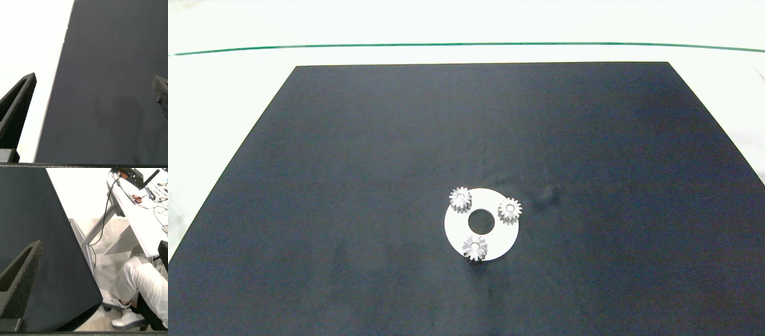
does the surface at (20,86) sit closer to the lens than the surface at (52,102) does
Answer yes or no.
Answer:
Yes
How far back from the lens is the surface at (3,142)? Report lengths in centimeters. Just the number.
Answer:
7.2
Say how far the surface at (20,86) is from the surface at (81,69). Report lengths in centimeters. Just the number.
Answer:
42.2
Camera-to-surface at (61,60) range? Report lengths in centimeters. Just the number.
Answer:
56.2
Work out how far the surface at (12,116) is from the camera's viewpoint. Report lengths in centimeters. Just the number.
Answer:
8.1
